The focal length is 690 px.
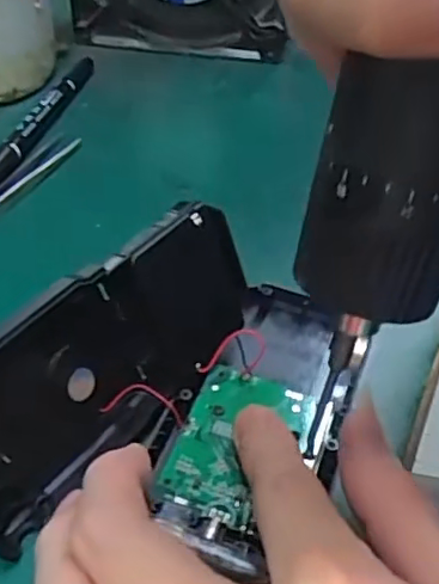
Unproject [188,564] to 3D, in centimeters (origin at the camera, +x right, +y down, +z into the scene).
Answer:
(-0.7, 6.3, 15.6)

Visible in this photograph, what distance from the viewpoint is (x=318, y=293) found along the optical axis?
15.0cm

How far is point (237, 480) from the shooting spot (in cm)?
21.1

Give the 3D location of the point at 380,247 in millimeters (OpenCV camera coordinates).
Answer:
(32, -9, 140)

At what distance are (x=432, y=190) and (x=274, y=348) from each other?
14.5 centimetres

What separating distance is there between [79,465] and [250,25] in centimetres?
27.3

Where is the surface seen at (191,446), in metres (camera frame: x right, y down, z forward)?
(-0.009, 0.049, 0.219)

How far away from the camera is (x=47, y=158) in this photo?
326 millimetres

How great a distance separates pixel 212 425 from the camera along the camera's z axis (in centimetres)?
22.4

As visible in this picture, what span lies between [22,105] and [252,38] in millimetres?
133

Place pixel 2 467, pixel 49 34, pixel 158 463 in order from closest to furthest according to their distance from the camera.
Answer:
pixel 2 467
pixel 158 463
pixel 49 34

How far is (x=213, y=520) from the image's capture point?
200mm

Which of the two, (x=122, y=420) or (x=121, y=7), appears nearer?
(x=122, y=420)

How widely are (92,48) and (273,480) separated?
0.986 feet

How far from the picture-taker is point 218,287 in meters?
0.24

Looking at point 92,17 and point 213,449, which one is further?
point 92,17

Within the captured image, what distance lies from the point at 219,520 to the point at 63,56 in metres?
0.29

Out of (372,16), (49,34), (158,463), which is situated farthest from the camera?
(49,34)

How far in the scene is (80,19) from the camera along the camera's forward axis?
395 mm

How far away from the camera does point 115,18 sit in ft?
1.32

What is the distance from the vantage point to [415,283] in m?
0.14

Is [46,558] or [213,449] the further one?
[213,449]

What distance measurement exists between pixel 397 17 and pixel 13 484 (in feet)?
0.50
